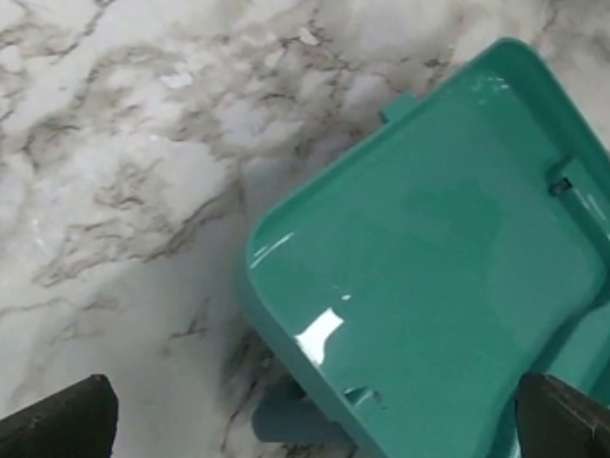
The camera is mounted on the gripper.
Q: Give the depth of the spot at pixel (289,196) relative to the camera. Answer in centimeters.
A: around 24.3 cm
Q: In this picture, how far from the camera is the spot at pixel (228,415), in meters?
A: around 0.306 m
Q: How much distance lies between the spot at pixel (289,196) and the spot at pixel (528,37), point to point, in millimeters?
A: around 346 mm
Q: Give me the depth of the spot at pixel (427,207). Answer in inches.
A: around 11.9 in
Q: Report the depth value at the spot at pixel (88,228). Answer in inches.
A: around 11.2 in
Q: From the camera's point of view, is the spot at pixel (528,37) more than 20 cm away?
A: yes
